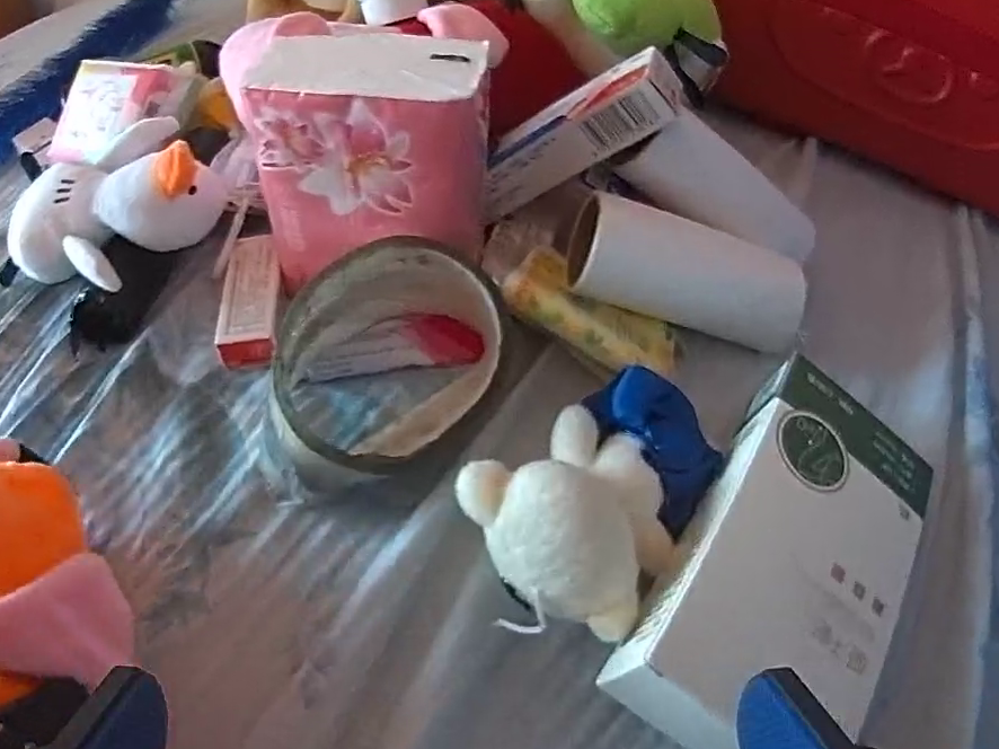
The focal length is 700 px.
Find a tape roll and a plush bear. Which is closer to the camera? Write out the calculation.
Tape roll: pixel (382, 281), depth ~ 26.1 cm
Plush bear: pixel (569, 526), depth ~ 19.3 cm
Compare the depths: 19.3 < 26.1
Closer to the camera: plush bear
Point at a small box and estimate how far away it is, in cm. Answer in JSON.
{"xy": [802, 546], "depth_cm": 20.0}
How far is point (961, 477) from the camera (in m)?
0.24
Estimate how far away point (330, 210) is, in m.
0.25
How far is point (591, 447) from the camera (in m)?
0.23
